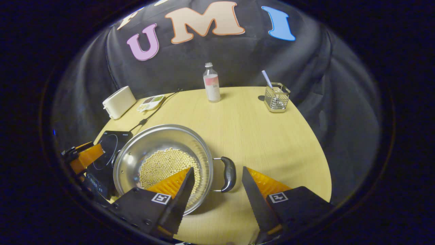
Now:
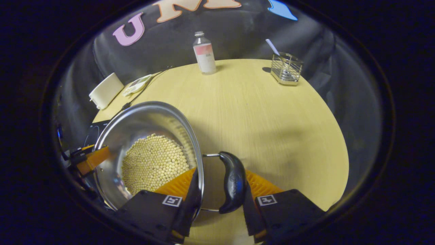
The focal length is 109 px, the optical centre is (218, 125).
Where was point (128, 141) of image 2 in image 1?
[149, 152]
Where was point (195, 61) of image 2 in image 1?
[203, 88]
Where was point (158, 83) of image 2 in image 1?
[171, 105]
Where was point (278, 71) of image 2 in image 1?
[269, 101]
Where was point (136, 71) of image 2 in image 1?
[149, 88]
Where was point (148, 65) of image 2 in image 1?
[160, 84]
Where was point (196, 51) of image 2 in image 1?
[206, 82]
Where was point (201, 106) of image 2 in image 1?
[208, 129]
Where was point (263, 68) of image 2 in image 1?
[258, 96]
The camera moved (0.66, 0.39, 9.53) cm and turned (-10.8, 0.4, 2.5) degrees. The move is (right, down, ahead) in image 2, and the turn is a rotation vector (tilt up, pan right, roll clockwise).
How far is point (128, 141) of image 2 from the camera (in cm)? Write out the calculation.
Match in image 1: (149, 152)
Lens distortion: too large to triangulate
Estimated depth: about 19.8 cm
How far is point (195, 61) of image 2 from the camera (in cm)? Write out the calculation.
Match in image 1: (203, 88)
Lens distortion: too large to triangulate
Estimated depth: about 46.3 cm
